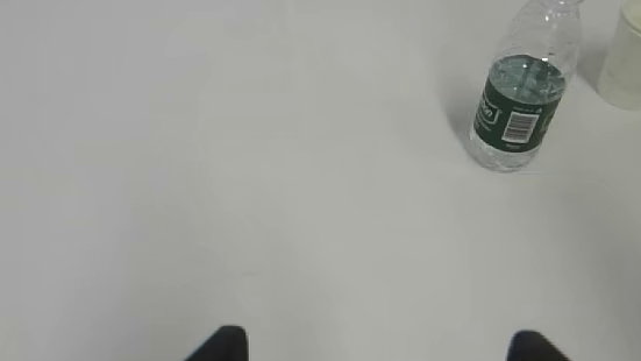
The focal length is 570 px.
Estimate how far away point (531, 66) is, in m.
0.38
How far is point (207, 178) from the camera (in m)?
0.44
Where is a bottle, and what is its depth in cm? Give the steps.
Location: (533, 66)
Endpoints: (500, 48), (567, 79)
Size in the image = √((567 − 500)² + (79 − 48)²) = 74 px
Physical size ≈ 5.0 cm
Distance from the camera = focal length × physical size / size in the image = 570 × 5.0 / 74 = 38.5 cm
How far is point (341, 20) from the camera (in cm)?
57.5
